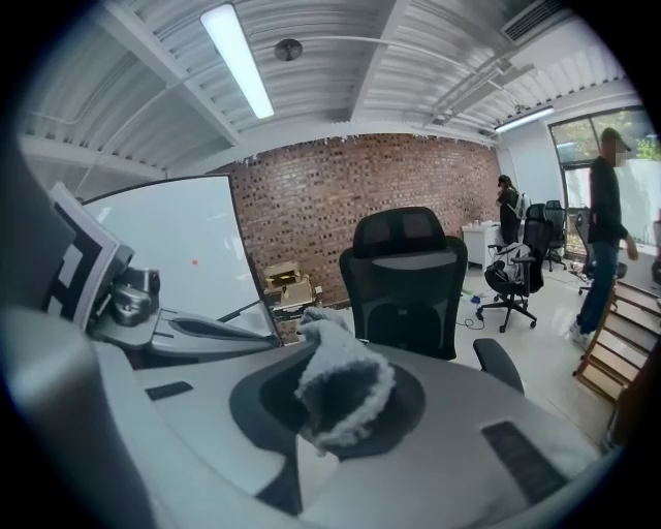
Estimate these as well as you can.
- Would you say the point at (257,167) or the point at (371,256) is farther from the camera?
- The point at (257,167)
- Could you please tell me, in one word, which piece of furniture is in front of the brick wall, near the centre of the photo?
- Chair
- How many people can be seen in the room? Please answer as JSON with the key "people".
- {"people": 2}
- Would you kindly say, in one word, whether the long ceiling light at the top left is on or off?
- On
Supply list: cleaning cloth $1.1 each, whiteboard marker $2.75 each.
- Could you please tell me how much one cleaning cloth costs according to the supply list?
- One cleaning cloth costs $1.1.
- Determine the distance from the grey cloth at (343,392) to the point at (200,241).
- Around 98.3 centimeters
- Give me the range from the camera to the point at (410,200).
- Around 202.8 centimeters
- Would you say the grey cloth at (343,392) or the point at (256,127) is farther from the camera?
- The point at (256,127)
